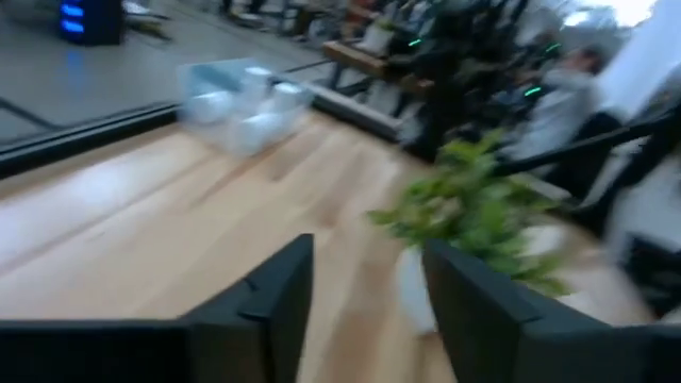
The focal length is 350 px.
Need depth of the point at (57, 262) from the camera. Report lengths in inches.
10.5 inches
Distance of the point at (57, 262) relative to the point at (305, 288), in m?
0.280 meters
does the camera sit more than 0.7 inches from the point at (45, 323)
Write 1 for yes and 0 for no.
1
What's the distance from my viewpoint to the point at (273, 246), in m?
0.366 meters
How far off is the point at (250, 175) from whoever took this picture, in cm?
46.5 centimeters
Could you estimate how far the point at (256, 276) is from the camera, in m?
0.074 meters
